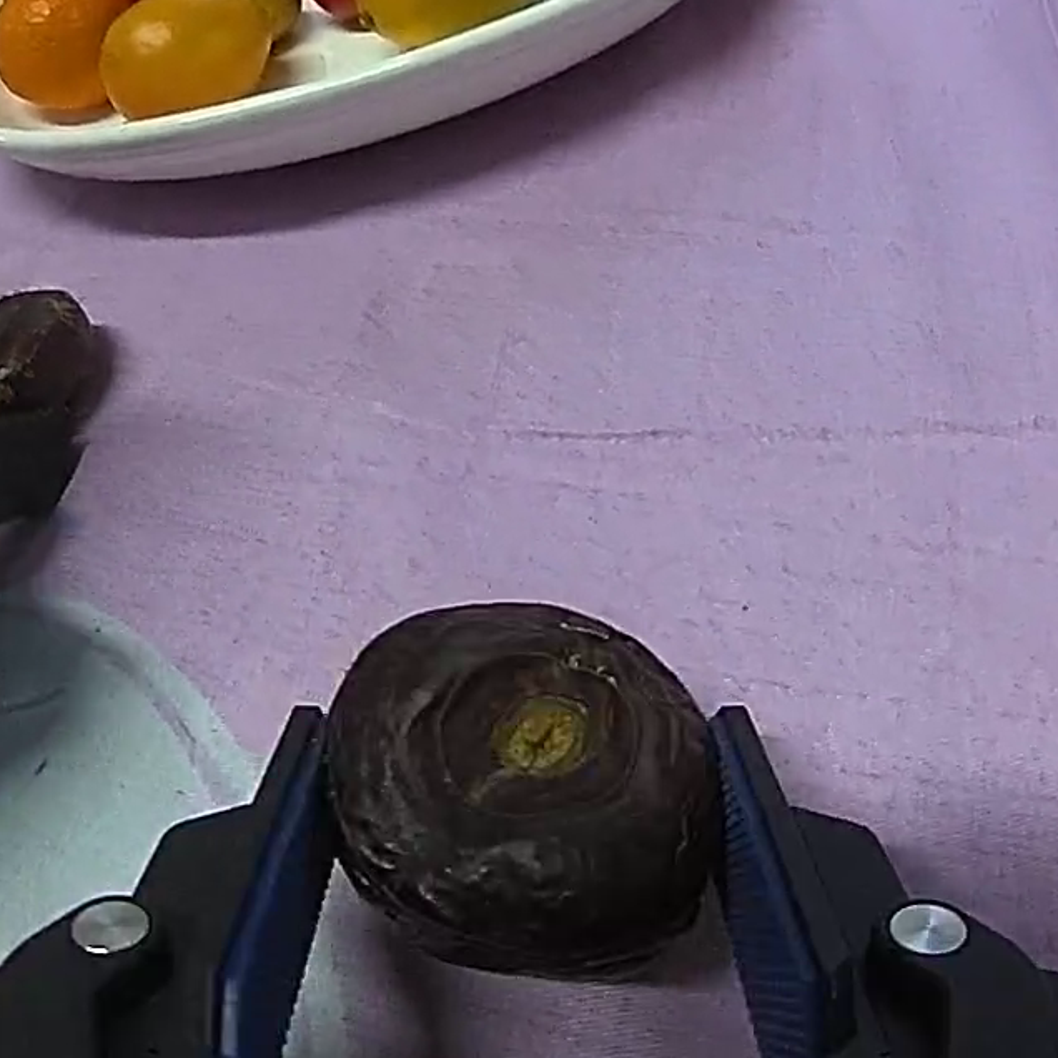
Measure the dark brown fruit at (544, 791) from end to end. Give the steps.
True span ≈ 4.1 cm
Edges: (330, 791), (717, 791)
Span in pixels = 717 - 330 = 387 px
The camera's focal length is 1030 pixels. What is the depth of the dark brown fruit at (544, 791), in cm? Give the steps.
Distance from the camera = focal length × true span / span in pixels = 1030 × 4.1 / 387 = 10.9 cm
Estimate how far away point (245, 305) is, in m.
0.199
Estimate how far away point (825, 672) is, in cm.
13.1
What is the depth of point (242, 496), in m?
0.170
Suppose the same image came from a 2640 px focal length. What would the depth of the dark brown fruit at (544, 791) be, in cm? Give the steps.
Distance from the camera = focal length × true span / span in pixels = 2640 × 4.1 / 387 = 28.0 cm
